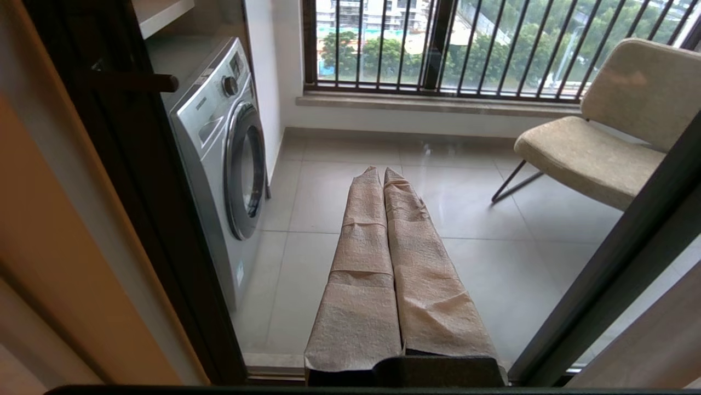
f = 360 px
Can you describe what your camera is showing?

My two gripper fingers, wrapped in a tan covering, point through a dark-framed doorway towards a tiled floor, with a front-loading washing machine on the left, a beige chair on the right and a barred window looking out on trees ahead.

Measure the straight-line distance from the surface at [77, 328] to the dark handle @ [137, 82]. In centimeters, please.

The surface at [77, 328] and the dark handle @ [137, 82] sit about 56.6 cm from each other.

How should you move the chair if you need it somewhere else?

Grip it firmly by its frame or backrest and lift it rather than dragging it, so its legs don't scratch the tiles.

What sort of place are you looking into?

A tiled balcony or laundry area

